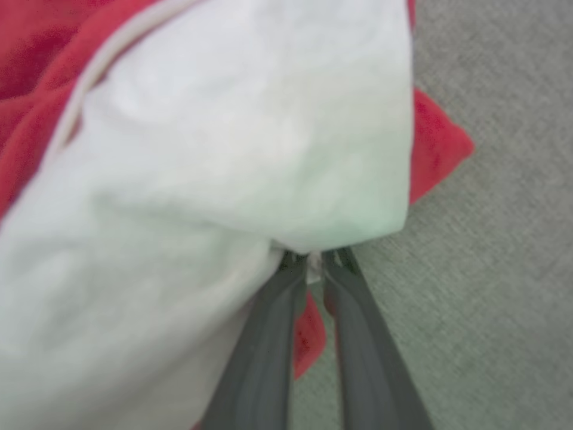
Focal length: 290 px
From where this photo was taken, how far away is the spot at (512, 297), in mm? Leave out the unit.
96

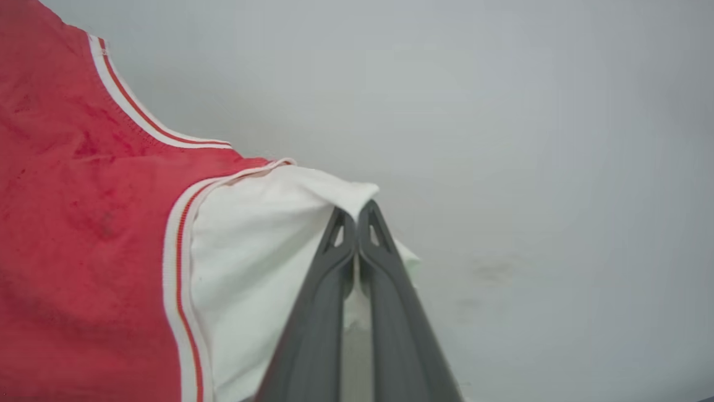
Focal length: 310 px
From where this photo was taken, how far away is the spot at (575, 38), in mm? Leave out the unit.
306

